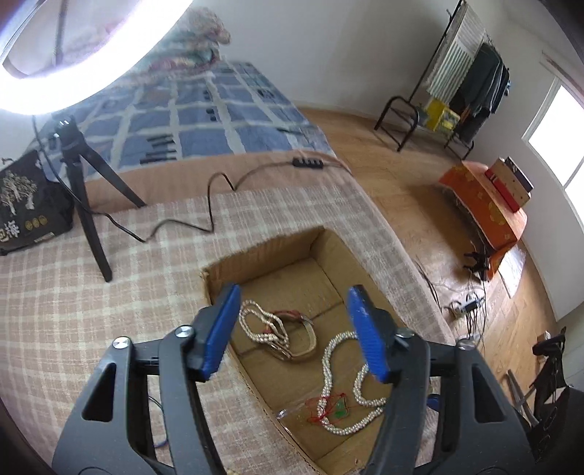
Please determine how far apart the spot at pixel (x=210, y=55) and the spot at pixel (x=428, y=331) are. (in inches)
42.1 in.

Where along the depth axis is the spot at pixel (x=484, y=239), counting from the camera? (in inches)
43.4 in.

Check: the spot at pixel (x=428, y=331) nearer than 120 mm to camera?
No.

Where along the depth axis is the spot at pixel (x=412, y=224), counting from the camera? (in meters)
1.019 m.

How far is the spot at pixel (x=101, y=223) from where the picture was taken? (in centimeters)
25.1 cm.

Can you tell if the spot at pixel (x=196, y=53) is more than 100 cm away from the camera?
No.

